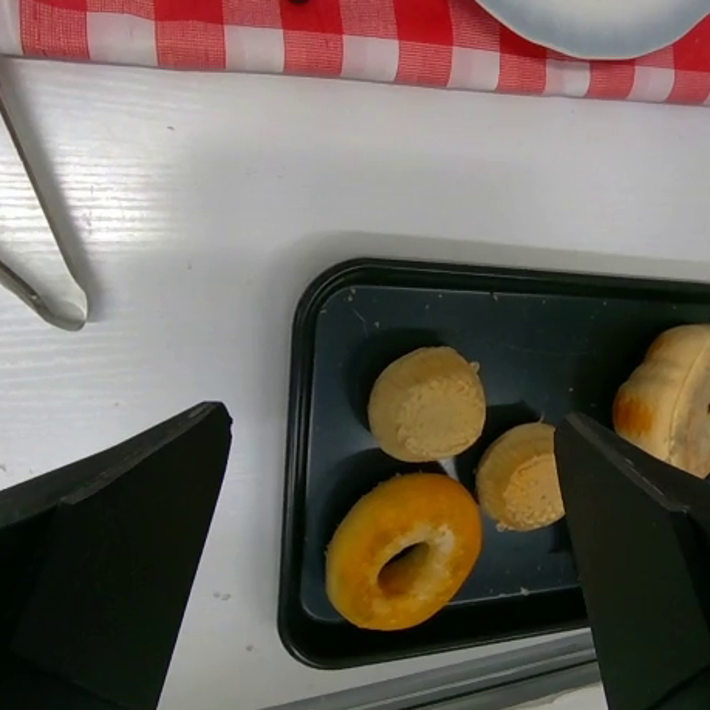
[request] If this photo were rotated 180 degrees, would the plate near column 596, row 17 end up left of centre?
A: yes B: no
[reply] A: yes
[request] Is the claim 'the tray near column 556, row 339 is not on the left side of the photo' correct?
A: no B: yes
[reply] B: yes
[request] If the image were rotated 180 degrees, which side would the plate near column 596, row 17 be on, right or left?
A: left B: right
[reply] A: left
